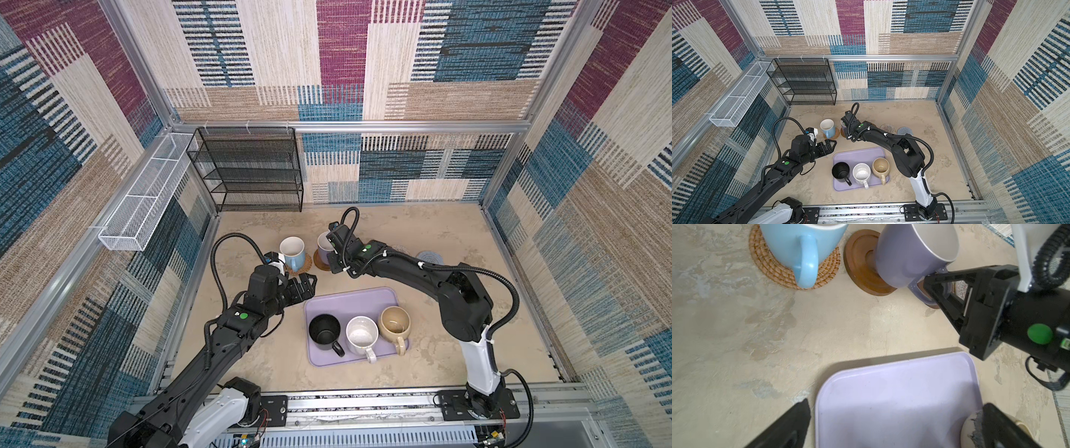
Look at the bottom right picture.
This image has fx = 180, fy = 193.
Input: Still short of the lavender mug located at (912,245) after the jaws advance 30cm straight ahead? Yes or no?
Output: no
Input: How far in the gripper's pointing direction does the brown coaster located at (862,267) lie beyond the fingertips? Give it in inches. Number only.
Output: 8.7
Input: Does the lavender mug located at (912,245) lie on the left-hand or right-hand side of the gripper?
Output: right
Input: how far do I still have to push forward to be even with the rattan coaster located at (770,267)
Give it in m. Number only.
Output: 0.155
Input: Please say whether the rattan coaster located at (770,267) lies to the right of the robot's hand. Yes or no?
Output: no
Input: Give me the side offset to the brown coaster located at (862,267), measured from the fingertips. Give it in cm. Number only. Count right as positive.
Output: -4.7
